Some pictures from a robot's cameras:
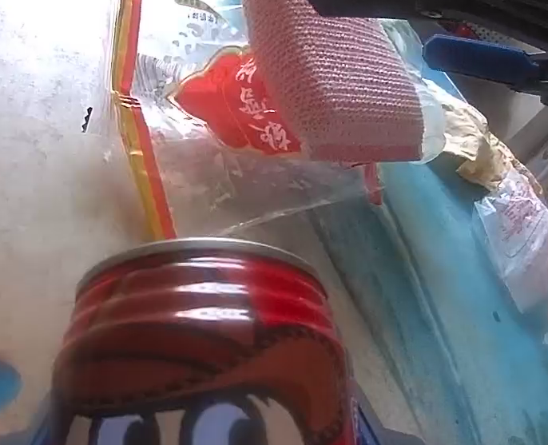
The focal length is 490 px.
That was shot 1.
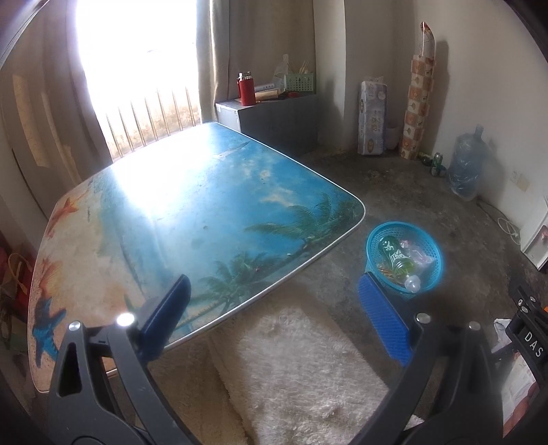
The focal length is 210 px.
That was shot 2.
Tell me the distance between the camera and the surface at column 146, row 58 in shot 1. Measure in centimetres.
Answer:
17.8
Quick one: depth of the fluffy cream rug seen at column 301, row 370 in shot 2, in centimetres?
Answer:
14.9
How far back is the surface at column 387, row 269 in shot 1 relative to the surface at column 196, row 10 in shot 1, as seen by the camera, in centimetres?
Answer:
4.4
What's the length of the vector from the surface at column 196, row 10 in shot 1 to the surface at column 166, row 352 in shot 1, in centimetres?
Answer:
15.5
